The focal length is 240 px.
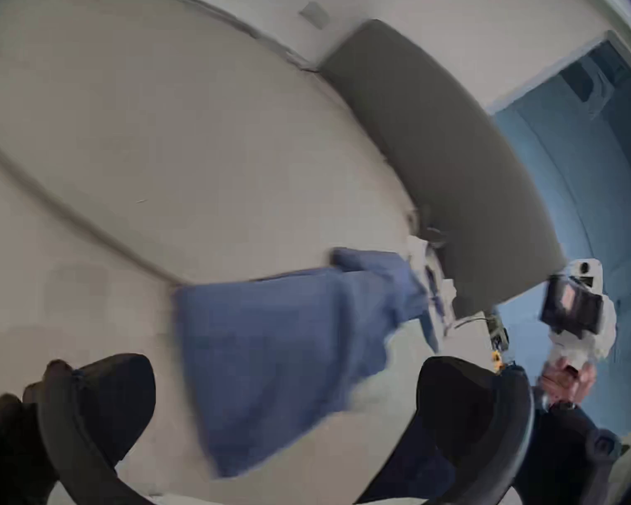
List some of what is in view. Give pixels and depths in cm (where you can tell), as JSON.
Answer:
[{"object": "grey headboard", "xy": [442, 167], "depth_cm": 81.9}, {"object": "shirt", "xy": [269, 356]}]

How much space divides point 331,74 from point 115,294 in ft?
4.711

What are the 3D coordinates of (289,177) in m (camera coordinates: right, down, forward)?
(-0.038, -0.113, 0.342)

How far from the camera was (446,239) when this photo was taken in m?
0.815

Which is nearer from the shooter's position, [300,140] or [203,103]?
[203,103]

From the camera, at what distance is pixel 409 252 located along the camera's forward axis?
0.613 meters

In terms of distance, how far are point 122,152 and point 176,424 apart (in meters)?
0.237

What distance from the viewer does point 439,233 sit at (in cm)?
80.6

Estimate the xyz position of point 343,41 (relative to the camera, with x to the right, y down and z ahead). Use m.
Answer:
(0.204, -1.219, 1.008)

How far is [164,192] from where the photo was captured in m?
0.181

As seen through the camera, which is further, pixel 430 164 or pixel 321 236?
pixel 430 164

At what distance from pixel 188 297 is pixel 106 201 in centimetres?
10.6

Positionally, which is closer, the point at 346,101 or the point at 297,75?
the point at 297,75

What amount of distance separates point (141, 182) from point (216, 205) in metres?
0.079

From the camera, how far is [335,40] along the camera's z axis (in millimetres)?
998

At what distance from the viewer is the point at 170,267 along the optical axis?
16.2cm

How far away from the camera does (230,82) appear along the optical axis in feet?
1.173

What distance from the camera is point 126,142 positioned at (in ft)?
0.537
